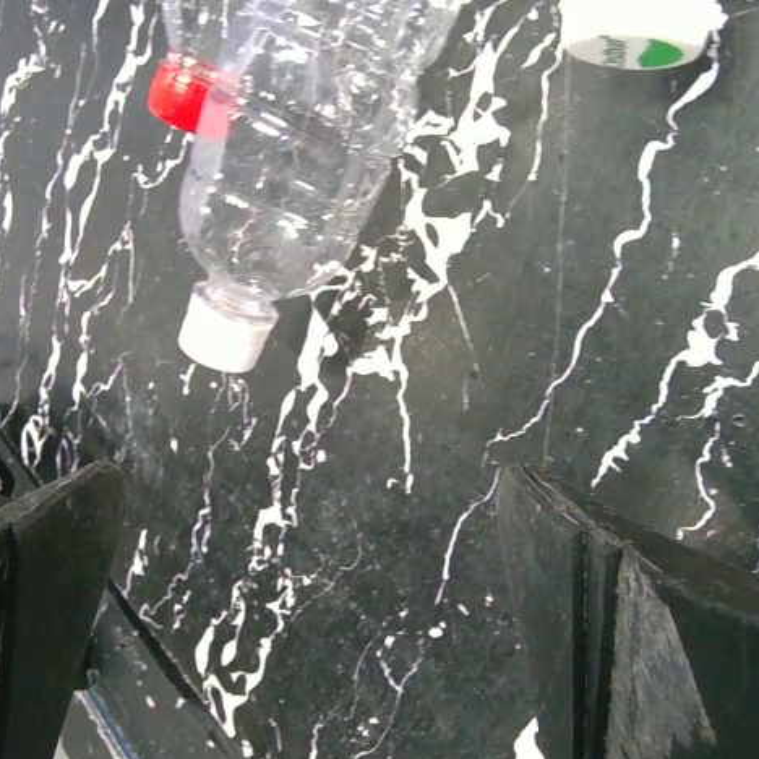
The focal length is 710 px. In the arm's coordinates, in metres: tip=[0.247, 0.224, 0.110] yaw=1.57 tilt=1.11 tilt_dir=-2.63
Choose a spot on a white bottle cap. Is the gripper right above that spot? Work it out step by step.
White bottle cap: pixel (221, 339)
Where the gripper would land: (525, 453)
Offset right in the picture ≈ -0.095 m
Offset up in the picture ≈ 0.039 m
Picture right, in the arm's axes = (cos(yaw), sin(yaw)) = (cos(1.57), sin(1.57)) = (0.001, 1.000)
Picture up, in the arm's axes = (-sin(yaw), cos(yaw)) = (-1.000, 0.001)
Move = offset right · picture right + offset up · picture up = -0.095 · (0.001, 1.000) + 0.039 · (-1.000, 0.001) = (-0.039, -0.095) m
Goal = tip + move = (0.247, 0.224) + (-0.039, -0.095) = (0.208, 0.129) m
Length of the move = √((-0.039)² + (-0.095)²) = 0.103 m
Lined up (within 0.02 m)? 0.103 ≥ 0.02, so no
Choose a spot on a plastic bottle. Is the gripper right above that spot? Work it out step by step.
Plastic bottle: pixel (307, 114)
Where the gripper would land: (525, 453)
Offset right in the picture ≈ -0.048 m
Offset up in the picture ≈ 0.105 m
Picture right, in the arm's axes = (cos(yaw), sin(yaw)) = (cos(1.57), sin(1.57)) = (0.001, 1.000)
Picture up, in the arm's axes = (-sin(yaw), cos(yaw)) = (-1.000, 0.001)
Move = offset right · picture right + offset up · picture up = -0.048 · (0.001, 1.000) + 0.105 · (-1.000, 0.001) = (-0.105, -0.048) m
Goal = tip + move = (0.247, 0.224) + (-0.105, -0.048) = (0.142, 0.176) m
Length of the move = √((-0.105)² + (-0.048)²) = 0.115 m
Lined up (within 0.02 m)? 0.115 ≥ 0.02, so no
